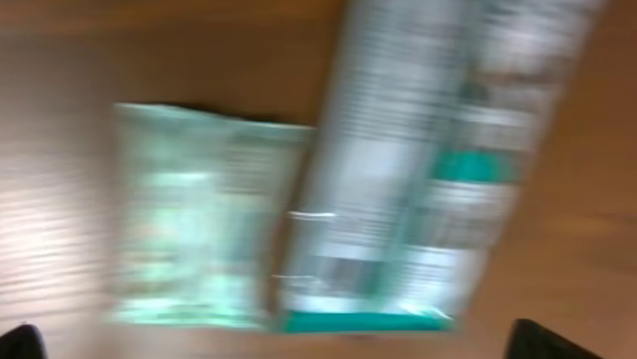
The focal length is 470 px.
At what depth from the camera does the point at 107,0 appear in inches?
8.24

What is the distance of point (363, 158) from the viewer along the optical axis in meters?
0.296

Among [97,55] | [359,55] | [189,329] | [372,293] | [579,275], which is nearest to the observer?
[97,55]

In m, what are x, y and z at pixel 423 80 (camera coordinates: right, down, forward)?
(0.062, -0.059, 0.290)

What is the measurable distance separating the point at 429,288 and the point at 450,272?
20 mm

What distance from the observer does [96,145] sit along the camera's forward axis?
23.2 cm

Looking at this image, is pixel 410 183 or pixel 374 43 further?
pixel 410 183

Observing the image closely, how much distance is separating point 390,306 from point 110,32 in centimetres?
26.9

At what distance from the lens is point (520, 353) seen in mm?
93

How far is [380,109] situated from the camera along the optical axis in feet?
0.941

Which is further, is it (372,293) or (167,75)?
(372,293)

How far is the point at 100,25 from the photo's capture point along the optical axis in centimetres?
21.2

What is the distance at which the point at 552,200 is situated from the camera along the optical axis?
0.375 m

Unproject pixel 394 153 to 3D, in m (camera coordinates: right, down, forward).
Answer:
(0.048, -0.016, 0.303)

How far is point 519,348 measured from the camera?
0.094 metres

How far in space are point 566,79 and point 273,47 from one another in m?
0.206

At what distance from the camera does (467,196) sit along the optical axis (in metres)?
0.341

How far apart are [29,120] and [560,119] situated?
0.336m

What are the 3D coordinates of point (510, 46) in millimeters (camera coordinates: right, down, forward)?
(118, -82, 303)

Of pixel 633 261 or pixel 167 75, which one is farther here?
pixel 633 261

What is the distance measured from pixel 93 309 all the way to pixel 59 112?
0.408ft

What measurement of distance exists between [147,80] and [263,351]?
0.208 m

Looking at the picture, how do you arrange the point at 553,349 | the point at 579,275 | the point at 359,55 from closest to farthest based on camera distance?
the point at 553,349 < the point at 359,55 < the point at 579,275
